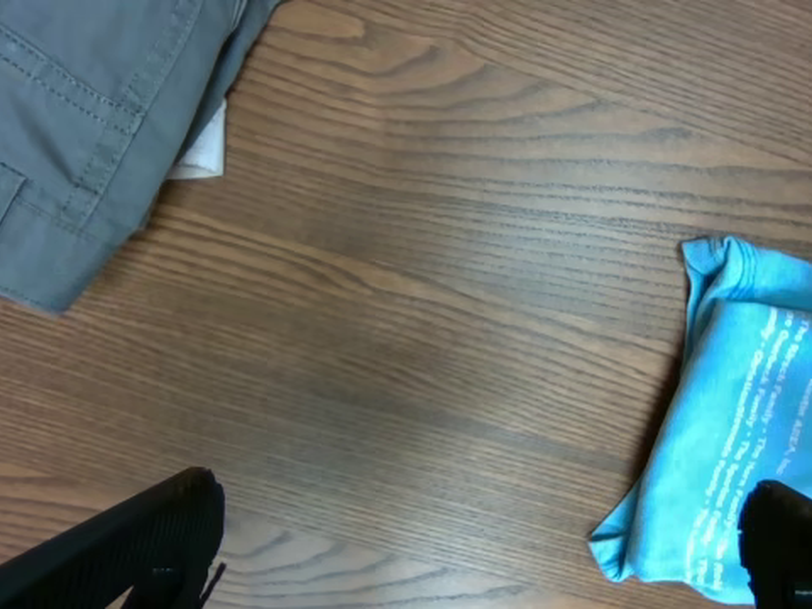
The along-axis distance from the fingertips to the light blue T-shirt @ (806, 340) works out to 18 centimetres.
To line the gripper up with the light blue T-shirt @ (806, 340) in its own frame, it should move 17 centimetres right and 7 centimetres down.
